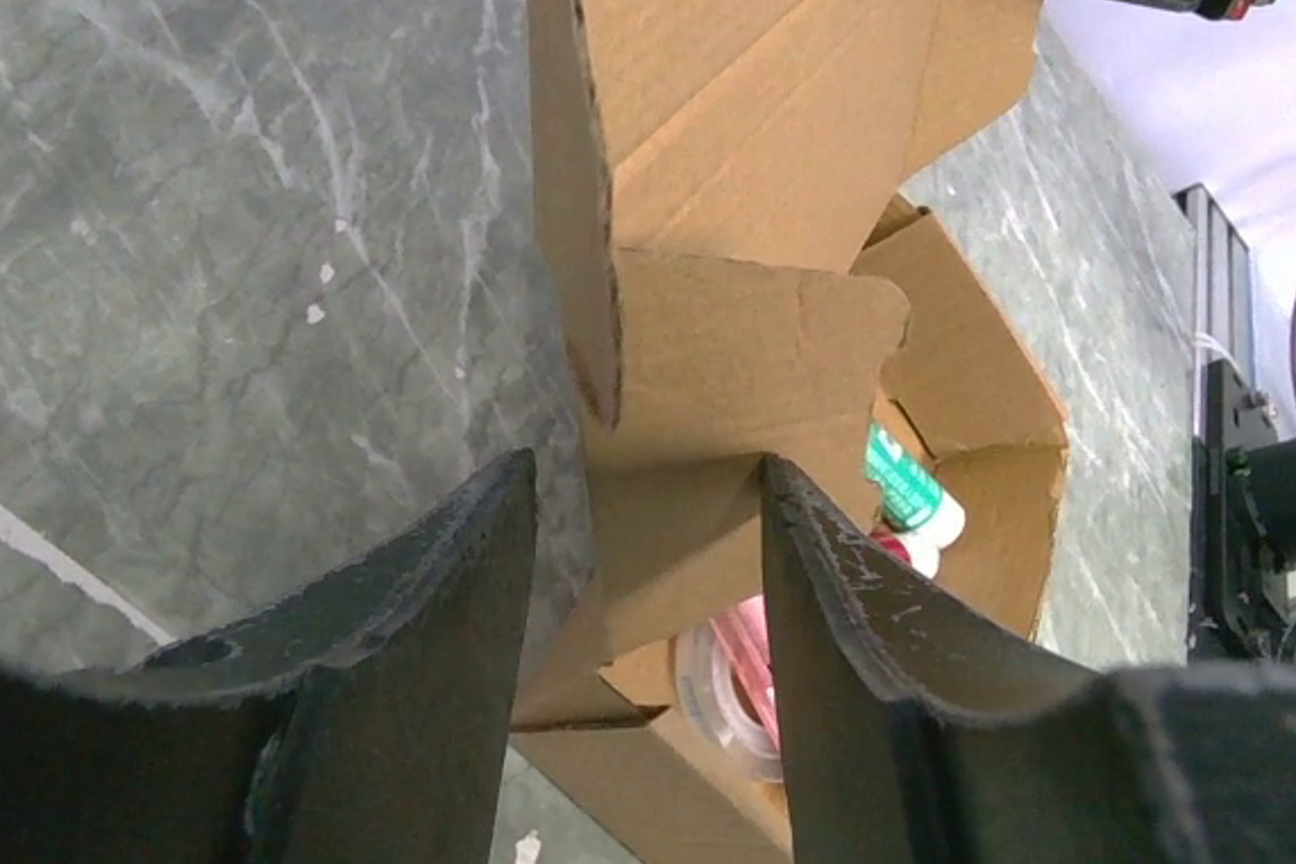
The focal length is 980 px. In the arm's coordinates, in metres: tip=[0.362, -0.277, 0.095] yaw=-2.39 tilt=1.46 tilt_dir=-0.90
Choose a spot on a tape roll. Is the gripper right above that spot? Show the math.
Tape roll: pixel (734, 715)
Where the gripper would land: (647, 472)
Offset right in the image ≈ 0.092 m
Offset up in the image ≈ -0.012 m
Image right, in the arm's axes = (cos(yaw), sin(yaw)) = (cos(-2.39), sin(-2.39)) = (-0.731, -0.683)
Image up, in the arm's axes = (-sin(yaw), cos(yaw)) = (0.683, -0.731)
Move = offset right × image right + offset up × image up = 0.092 × (-0.731, -0.683) + (-0.012) × (0.683, -0.731) = (-0.075, -0.054) m
Goal = tip + move = (0.362, -0.277) + (-0.075, -0.054) = (0.287, -0.331) m
Length of the move = √((-0.075)² + (-0.054)²) = 0.092 m
Lined up (within 0.02 m)? 0.092 ≥ 0.02, so no
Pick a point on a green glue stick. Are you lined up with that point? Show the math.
Green glue stick: pixel (920, 509)
Where the gripper would land: (647, 472)
Offset right in the image ≈ 0.139 m
Offset up in the image ≈ 0.049 m (measured parallel to the ground, though from here the point appears below the landing spot)
Image right, in the arm's axes = (cos(yaw), sin(yaw)) = (cos(-2.39), sin(-2.39)) = (-0.731, -0.683)
Image up, in the arm's axes = (-sin(yaw), cos(yaw)) = (0.683, -0.731)
Move = offset right × image right + offset up × image up = 0.139 × (-0.731, -0.683) + 0.049 × (0.683, -0.731) = (-0.068, -0.131) m
Goal = tip + move = (0.362, -0.277) + (-0.068, -0.131) = (0.294, -0.408) m
Length of the move = √((-0.068)² + (-0.131)²) = 0.148 m
Lined up (within 0.02 m)? 0.148 ≥ 0.02, so no
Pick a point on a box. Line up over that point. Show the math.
Box: pixel (968, 402)
Where the gripper would land: (647, 472)
Offset right in the image ≈ 0.169 m
Offset up in the image ≈ 0.094 m
Image right, in the arm's axes = (cos(yaw), sin(yaw)) = (cos(-2.39), sin(-2.39)) = (-0.731, -0.683)
Image up, in the arm's axes = (-sin(yaw), cos(yaw)) = (0.683, -0.731)
Move = offset right × image right + offset up × image up = 0.169 × (-0.731, -0.683) + 0.094 × (0.683, -0.731) = (-0.059, -0.184) m
Goal = tip + move = (0.362, -0.277) + (-0.059, -0.184) = (0.303, -0.461) m
Length of the move = √((-0.059)² + (-0.184)²) = 0.193 m
Lined up before the move (within 0.02 m)? 0.193 ≥ 0.02, so no
